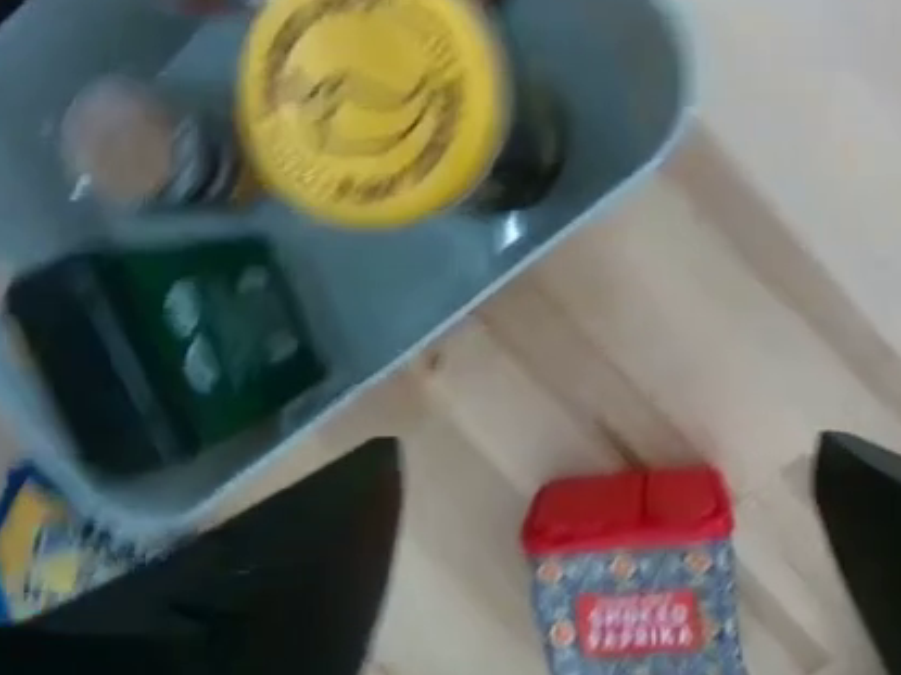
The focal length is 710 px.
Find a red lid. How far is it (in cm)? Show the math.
Position in the image: (661, 508)
Edge pixels: (526, 519), (728, 502)
Size in pixels = sqrt((728 - 526)**2 + (519 - 502)**2) = 203 px
Actual size ~ 6.2 cm
Depth = focal length * actual size / size in pixels = 710 * 6.2 / 203 = 21.7 cm
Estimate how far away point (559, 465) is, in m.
0.254
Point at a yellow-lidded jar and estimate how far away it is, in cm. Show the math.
Position in the image: (376, 85)
Edge pixels: (237, 97), (511, 97)
Size in pixels = 511 - 237 = 274 px
Actual size ~ 5.1 cm
Depth = focal length * actual size / size in pixels = 710 * 5.1 / 274 = 13.2 cm
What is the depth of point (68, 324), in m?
0.170
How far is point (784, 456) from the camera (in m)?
0.245
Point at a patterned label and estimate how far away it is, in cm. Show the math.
Position in the image: (637, 626)
Edge pixels: (580, 625), (700, 622)
Size in pixels = sqrt((700 - 580)**2 + (625 - 622)**2) = 120 px
Actual size ~ 3.6 cm
Depth = focal length * actual size / size in pixels = 710 * 3.6 / 120 = 21.3 cm
